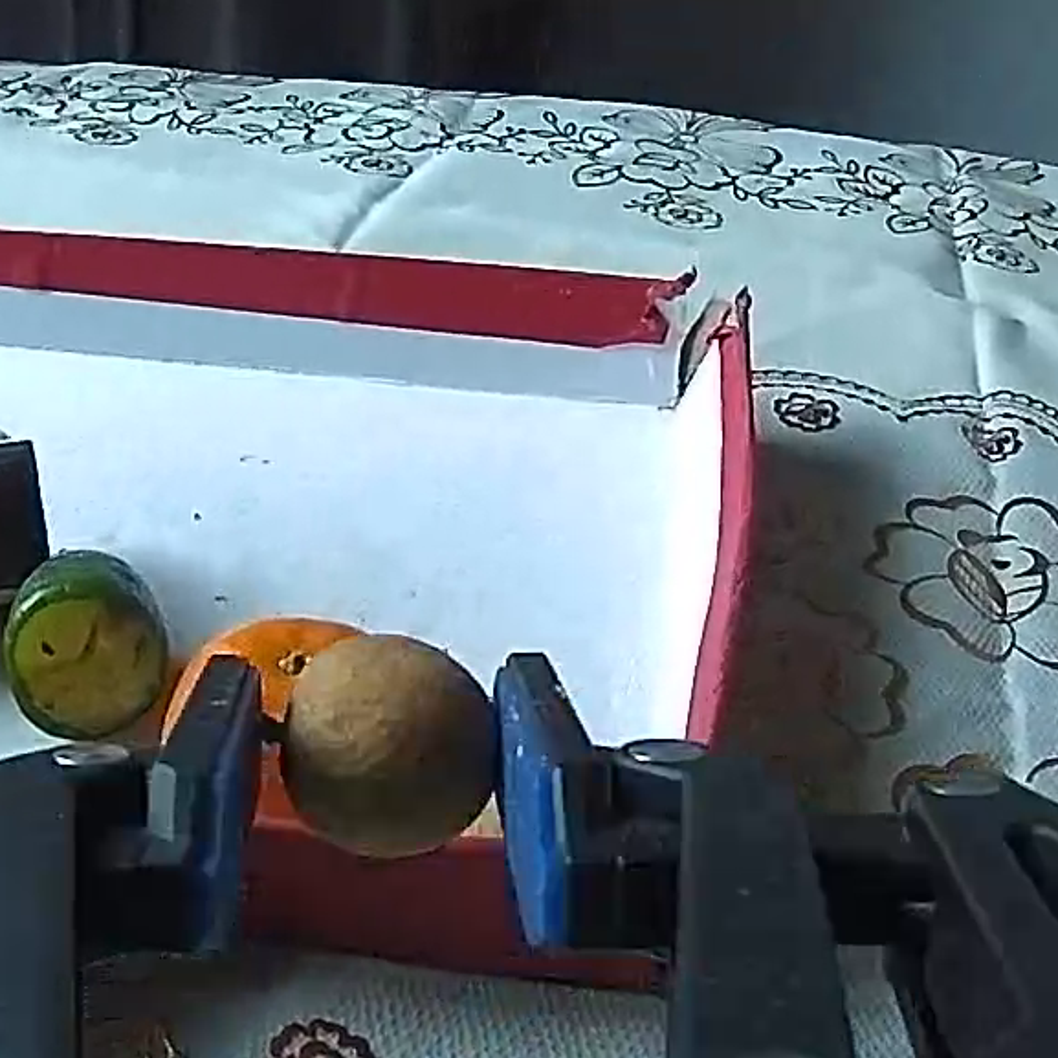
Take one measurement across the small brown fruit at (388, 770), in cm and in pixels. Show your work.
Physical size ≈ 2.1 cm
Edge pixels: (388, 635), (388, 857)
Size in pixels = 857 - 635 = 222 px
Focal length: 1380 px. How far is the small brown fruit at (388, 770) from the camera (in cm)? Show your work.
Depth = focal length · physical size / size in pixels = 1380 · 2.1 / 222 = 13.1 cm
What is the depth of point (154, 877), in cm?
8.9
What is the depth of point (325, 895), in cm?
19.3
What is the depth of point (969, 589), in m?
0.28
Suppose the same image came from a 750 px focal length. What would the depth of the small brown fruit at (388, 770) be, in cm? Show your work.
Depth = focal length · physical size / size in pixels = 750 · 2.1 / 222 = 7.1 cm
